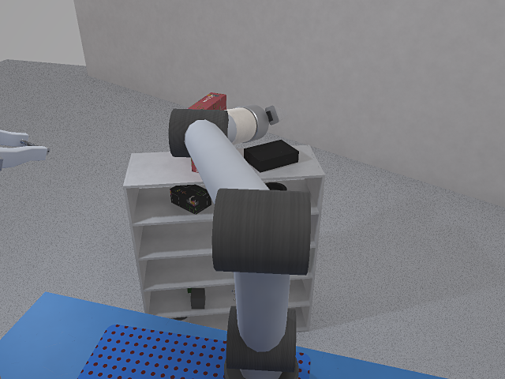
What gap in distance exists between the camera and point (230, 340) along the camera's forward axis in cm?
58.7

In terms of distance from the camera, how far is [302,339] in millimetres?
1871

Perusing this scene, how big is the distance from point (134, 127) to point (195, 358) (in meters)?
3.329

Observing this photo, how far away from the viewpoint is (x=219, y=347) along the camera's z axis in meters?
0.725

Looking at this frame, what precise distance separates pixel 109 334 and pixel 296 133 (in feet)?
9.627

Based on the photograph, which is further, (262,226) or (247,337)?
(247,337)

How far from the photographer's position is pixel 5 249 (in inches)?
93.60

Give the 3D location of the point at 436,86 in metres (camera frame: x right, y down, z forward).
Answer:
(1.131, -0.632, 2.710)

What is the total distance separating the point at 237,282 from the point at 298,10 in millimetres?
2943

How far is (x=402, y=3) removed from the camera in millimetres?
2640

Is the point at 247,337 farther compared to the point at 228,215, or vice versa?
the point at 247,337

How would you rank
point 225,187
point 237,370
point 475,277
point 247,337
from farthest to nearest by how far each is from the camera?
point 475,277, point 237,370, point 247,337, point 225,187

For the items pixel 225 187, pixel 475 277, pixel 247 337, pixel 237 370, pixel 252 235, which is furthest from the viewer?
pixel 475 277

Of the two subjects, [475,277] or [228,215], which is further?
[475,277]

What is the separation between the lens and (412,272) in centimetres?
223.4

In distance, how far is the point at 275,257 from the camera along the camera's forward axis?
0.417 meters

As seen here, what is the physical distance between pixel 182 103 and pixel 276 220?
3.992 meters

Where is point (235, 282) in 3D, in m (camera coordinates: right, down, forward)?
(-0.019, 0.106, 0.507)

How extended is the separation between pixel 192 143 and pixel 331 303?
156.9 cm

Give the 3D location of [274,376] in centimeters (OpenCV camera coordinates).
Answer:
(3.1, 26.5, 62.7)

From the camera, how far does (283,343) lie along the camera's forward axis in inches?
22.95

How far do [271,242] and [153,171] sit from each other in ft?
3.855

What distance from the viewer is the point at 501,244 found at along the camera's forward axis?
95.84 inches
